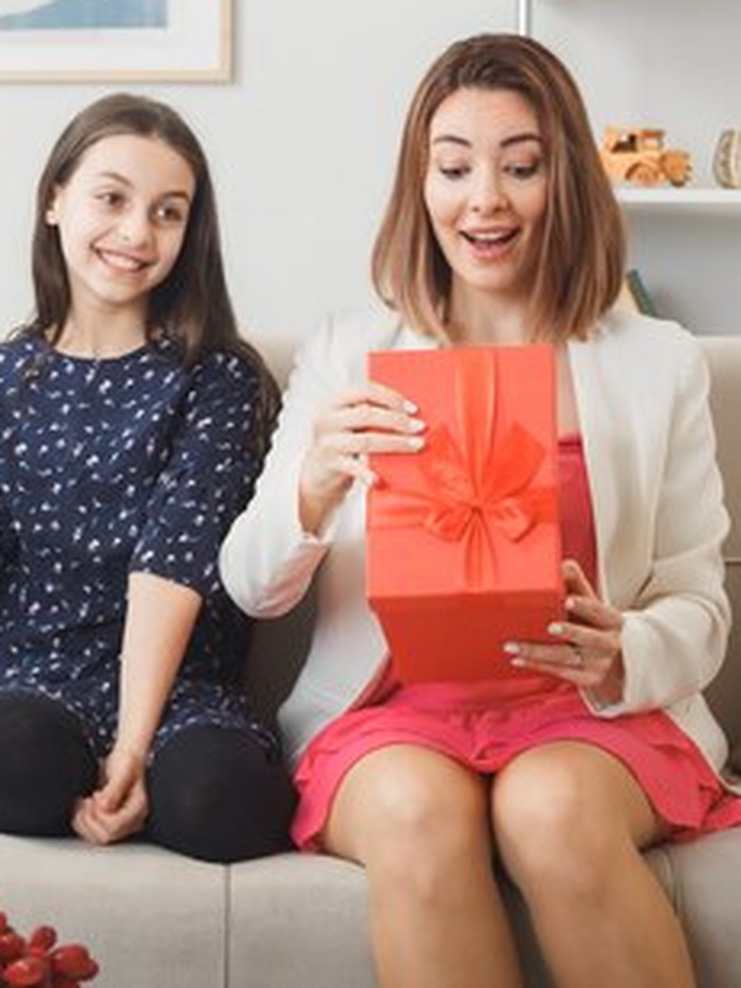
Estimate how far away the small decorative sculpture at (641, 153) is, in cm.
404.3
